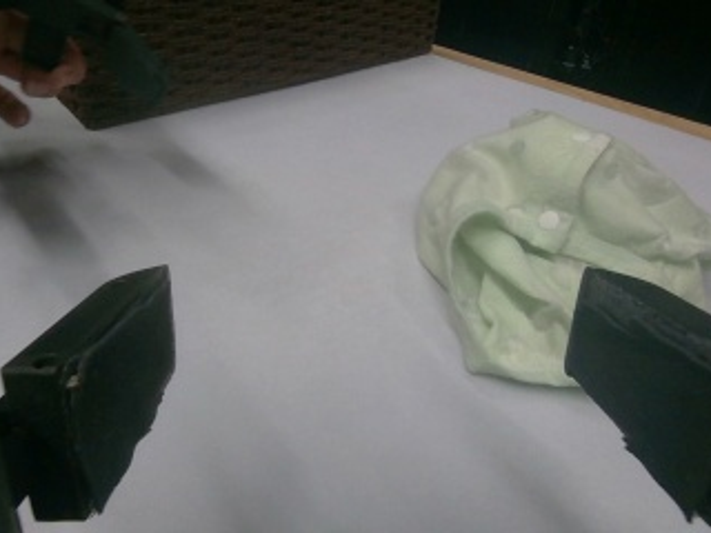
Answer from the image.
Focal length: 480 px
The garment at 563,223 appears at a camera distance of 9 in.
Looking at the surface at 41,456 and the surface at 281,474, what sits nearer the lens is the surface at 41,456.
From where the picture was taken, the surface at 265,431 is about 7 in away.
